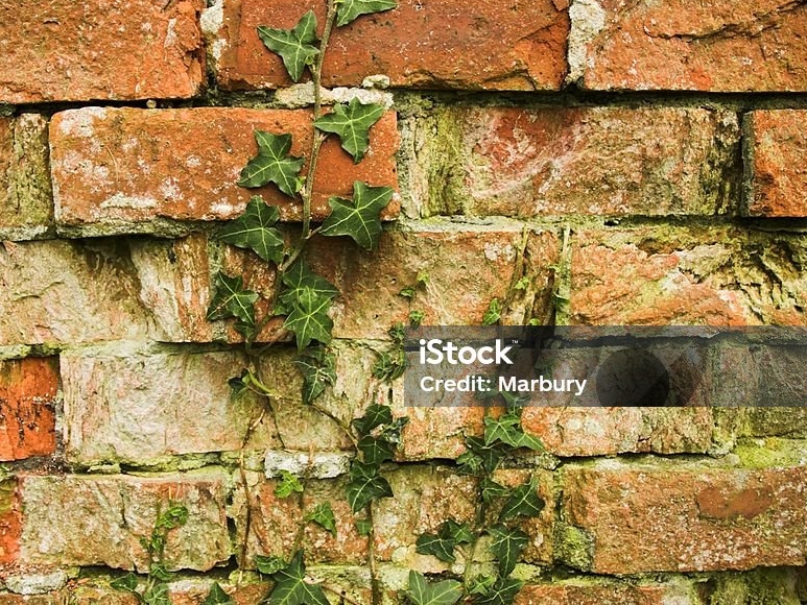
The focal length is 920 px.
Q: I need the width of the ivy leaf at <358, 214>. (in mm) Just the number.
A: 48
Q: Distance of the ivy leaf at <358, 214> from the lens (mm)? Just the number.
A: 573
